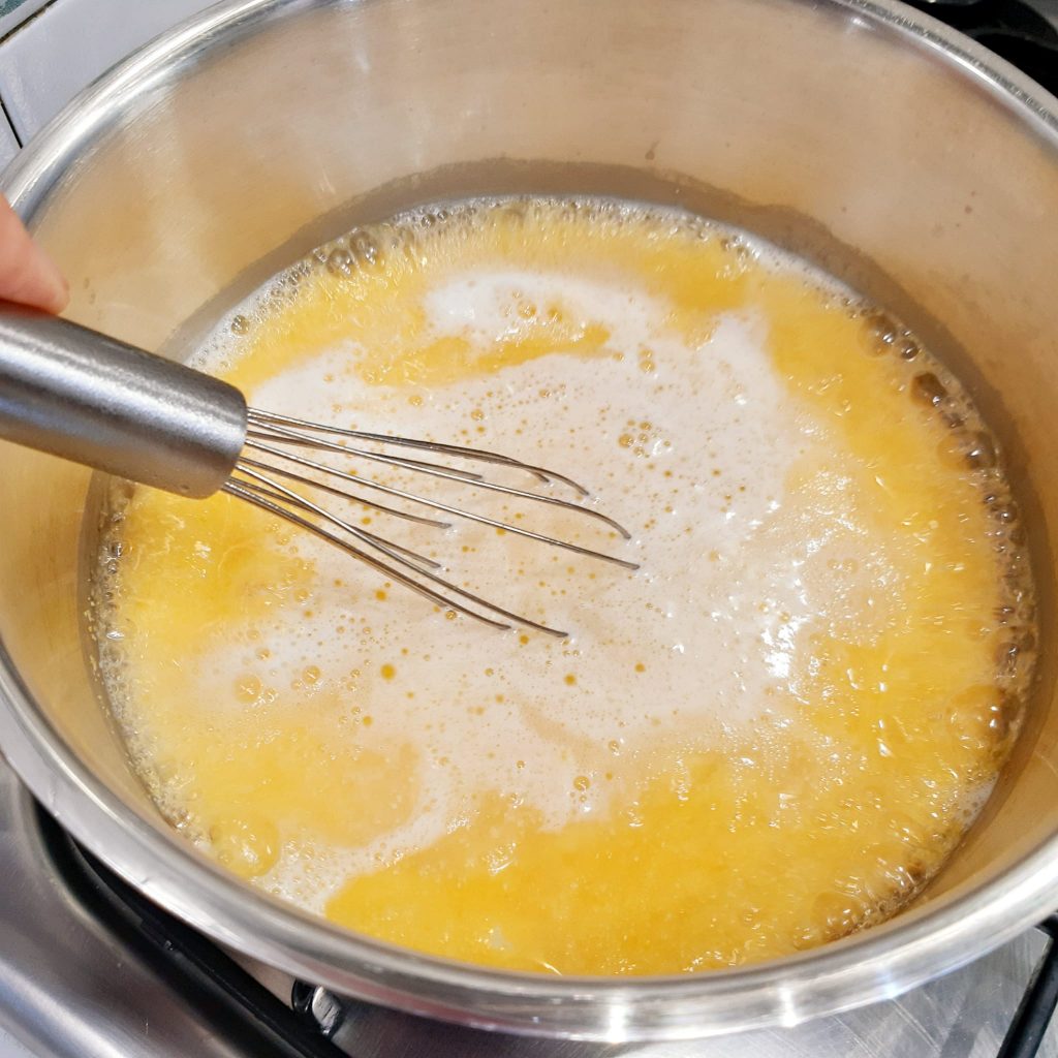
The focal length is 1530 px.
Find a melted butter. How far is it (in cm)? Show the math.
Position in the image: (663, 676)
Endpoints: (112, 625), (1006, 600)
Size in the image = √((1006 − 112)² + (625 − 600)²) = 894 px
Actual size ≈ 21.5 cm
Distance from the camera = focal length × actual size ÷ size in the image = 1530 × 21.5 ÷ 894 = 36.8 cm
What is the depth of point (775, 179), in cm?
40.6
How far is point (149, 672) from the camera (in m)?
0.361
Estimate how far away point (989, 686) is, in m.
0.368
